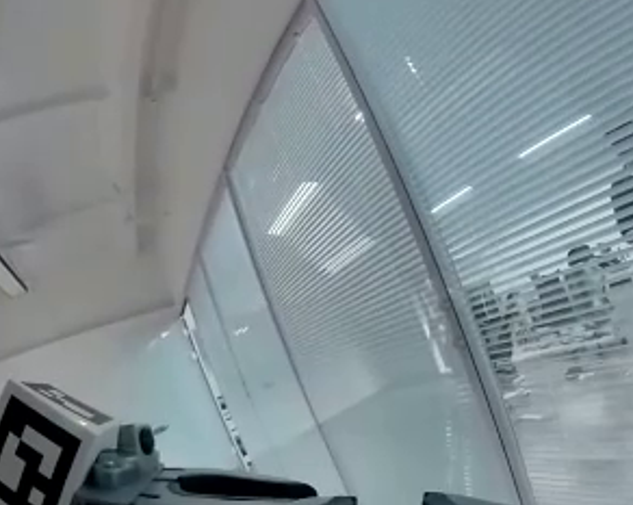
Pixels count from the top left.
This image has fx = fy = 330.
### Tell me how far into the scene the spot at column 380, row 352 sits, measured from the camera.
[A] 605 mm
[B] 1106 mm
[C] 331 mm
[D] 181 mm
[B]

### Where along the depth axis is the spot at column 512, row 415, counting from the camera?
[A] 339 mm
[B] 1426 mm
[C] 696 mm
[C]

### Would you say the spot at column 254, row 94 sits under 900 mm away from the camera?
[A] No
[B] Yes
[A]

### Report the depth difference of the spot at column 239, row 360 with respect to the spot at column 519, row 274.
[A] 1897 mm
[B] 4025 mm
[A]

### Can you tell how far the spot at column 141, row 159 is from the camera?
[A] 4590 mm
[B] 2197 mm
[B]

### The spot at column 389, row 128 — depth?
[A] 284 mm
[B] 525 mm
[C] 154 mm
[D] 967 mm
[D]

